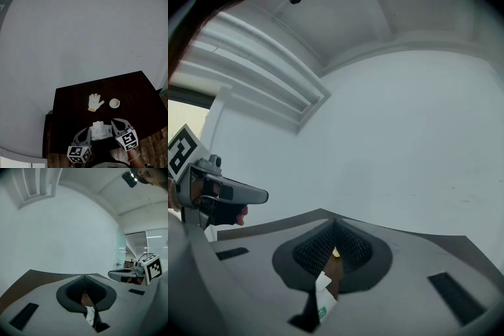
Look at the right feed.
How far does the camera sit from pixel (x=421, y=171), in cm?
55.9
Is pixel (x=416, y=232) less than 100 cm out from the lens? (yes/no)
yes
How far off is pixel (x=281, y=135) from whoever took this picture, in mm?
1156
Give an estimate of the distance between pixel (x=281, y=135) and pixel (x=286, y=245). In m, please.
1.377
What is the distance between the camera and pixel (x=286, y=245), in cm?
4.9
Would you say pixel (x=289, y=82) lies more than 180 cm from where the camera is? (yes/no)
no
